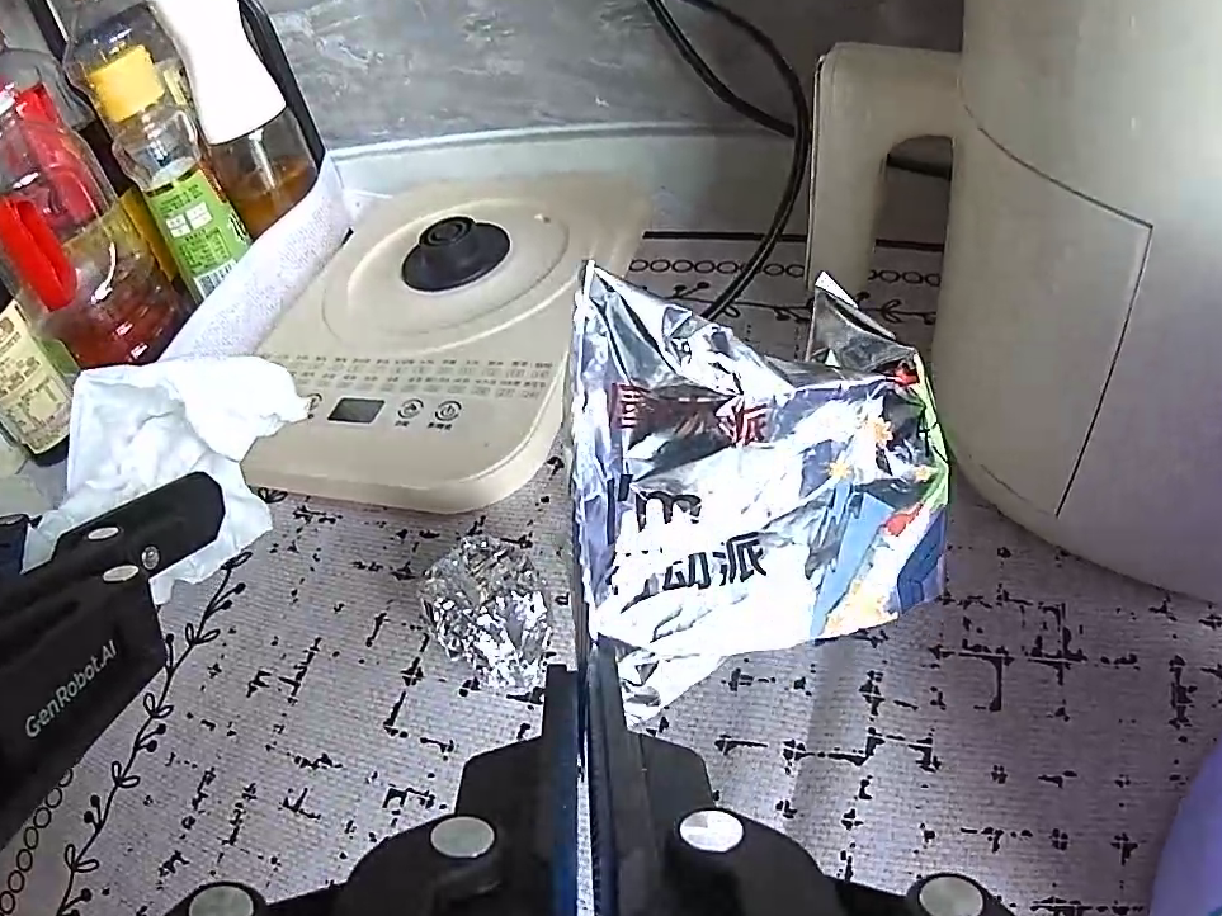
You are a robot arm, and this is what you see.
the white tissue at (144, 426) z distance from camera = 16.5 centimeters.
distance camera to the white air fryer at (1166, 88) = 11.4 centimeters.
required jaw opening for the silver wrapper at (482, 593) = 3.8 centimeters.
